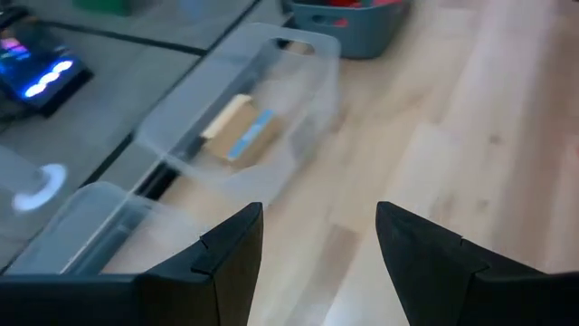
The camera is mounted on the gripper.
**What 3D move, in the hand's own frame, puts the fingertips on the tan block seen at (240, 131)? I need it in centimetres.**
7.3 centimetres to the left, 2.6 centimetres down, 24.4 centimetres forward.

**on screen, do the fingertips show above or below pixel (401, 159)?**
Below.

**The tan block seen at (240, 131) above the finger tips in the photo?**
Yes.

